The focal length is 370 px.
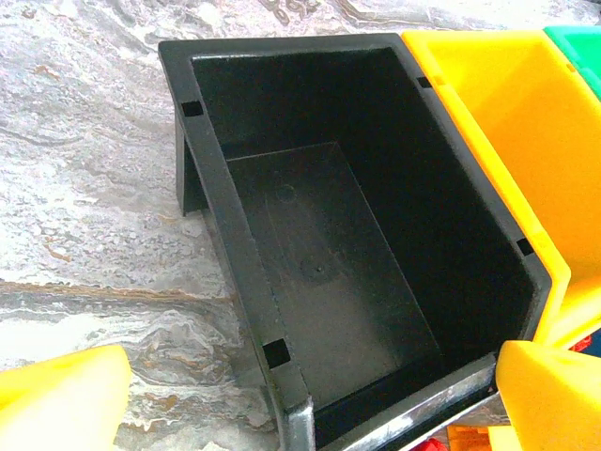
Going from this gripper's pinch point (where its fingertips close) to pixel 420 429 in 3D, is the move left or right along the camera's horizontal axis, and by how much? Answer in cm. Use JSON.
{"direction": "right", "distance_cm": 4.6}

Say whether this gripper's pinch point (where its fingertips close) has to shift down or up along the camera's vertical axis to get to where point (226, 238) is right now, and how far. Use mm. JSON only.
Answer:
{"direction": "up", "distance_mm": 31}

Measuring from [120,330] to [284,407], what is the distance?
102 millimetres

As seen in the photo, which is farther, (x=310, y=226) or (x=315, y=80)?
(x=310, y=226)

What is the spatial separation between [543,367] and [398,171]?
0.450 ft

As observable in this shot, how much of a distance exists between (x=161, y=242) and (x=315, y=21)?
0.735 feet

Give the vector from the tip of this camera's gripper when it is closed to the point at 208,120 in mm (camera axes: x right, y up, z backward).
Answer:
(-36, 73, -41)

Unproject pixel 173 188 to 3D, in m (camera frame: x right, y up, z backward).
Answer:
(-0.073, 0.021, -0.204)

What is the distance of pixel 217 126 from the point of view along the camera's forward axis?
18.8 cm

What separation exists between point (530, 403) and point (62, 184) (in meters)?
0.21

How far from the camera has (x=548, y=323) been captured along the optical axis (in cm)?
16.0

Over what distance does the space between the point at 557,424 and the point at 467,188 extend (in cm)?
10.9

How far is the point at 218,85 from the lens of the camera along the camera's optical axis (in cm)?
16.3

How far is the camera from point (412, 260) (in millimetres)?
209

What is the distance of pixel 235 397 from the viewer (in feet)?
0.56

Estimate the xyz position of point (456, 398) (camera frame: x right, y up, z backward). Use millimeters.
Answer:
(65, -74, -157)

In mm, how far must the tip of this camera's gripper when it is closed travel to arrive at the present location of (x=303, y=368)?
95

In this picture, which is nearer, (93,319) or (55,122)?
(93,319)

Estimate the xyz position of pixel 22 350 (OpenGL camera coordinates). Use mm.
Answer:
(-119, -52, -153)

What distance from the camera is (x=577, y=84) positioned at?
0.22m

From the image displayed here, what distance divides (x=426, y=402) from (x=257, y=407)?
0.08 meters

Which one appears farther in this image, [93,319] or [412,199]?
[412,199]

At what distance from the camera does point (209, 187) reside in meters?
0.12

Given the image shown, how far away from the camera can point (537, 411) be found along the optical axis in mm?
78

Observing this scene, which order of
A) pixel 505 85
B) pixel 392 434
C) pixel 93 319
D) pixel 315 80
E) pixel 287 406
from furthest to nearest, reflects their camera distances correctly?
pixel 505 85, pixel 315 80, pixel 93 319, pixel 392 434, pixel 287 406

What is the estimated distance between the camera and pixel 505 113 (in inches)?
10.10

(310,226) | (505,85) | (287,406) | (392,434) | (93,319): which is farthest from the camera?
(505,85)
